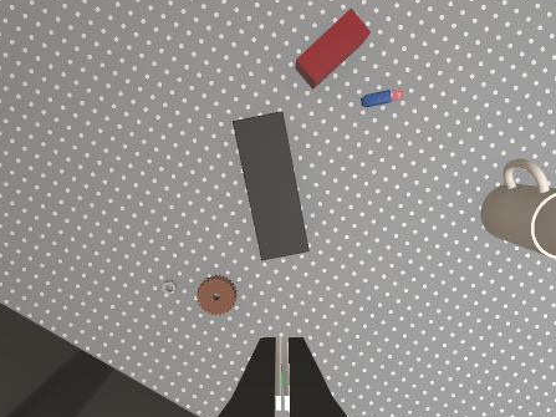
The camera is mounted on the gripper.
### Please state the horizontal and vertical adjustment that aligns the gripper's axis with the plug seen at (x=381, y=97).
12.1 cm to the right and 8.3 cm up.

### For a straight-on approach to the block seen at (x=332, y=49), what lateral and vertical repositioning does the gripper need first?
Translate 5.7 cm to the right and 13.6 cm up.

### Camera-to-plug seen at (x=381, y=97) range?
I'd estimate 48.9 cm.

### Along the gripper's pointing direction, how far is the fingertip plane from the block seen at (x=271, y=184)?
Still 27.4 cm.

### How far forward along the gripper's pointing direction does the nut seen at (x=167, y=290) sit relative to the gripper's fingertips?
32.5 cm ahead.

